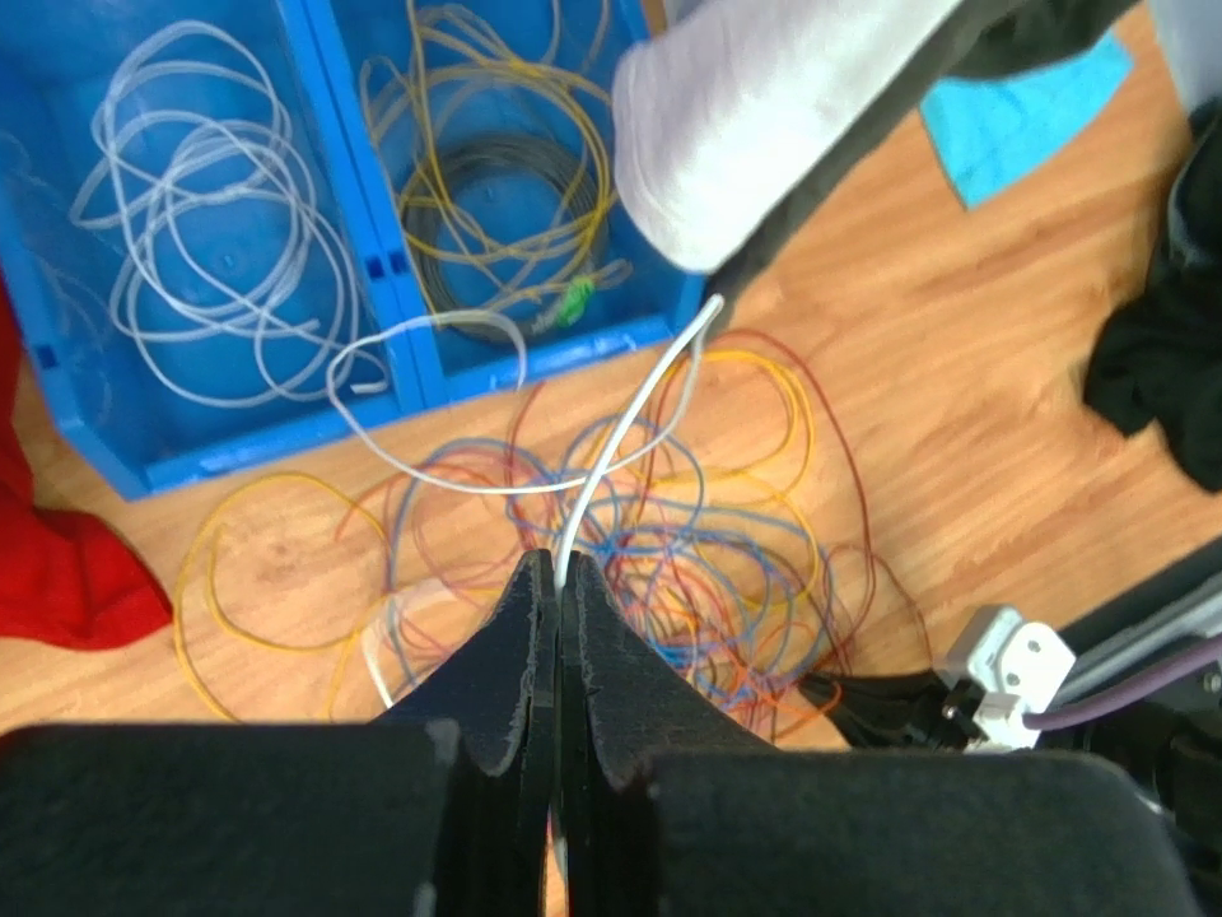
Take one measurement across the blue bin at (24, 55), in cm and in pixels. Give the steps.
Real size ≈ 15.0 cm
Edges: (0, 263), (344, 139)
Apparent size = √((344 - 0)² + (263 - 139)²) = 366 px
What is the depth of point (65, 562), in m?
0.426
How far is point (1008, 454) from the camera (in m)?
0.563
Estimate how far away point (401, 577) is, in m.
0.482
